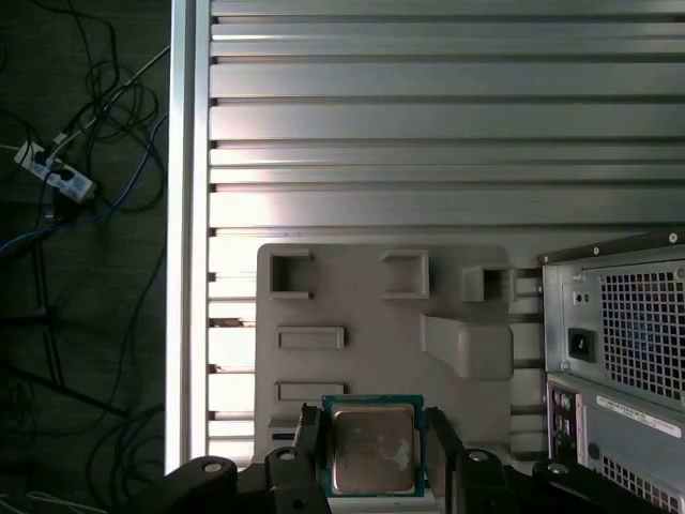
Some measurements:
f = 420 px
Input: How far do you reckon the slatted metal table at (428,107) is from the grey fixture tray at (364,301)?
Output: Between the slatted metal table at (428,107) and the grey fixture tray at (364,301), the distance is 18.6 cm.
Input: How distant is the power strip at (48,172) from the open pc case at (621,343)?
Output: The distance from the open pc case at (621,343) to the power strip at (48,172) is 138.5 cm.
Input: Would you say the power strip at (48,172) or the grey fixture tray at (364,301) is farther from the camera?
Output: As for the power strip at (48,172) and the grey fixture tray at (364,301), the farther away is the power strip.
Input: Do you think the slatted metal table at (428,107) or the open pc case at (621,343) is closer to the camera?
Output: Between the slatted metal table at (428,107) and the open pc case at (621,343), the one closer to the camera is the open pc case.
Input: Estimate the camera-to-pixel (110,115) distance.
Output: In this image, the depth of pixel (110,115) is roughly 124.2 cm.
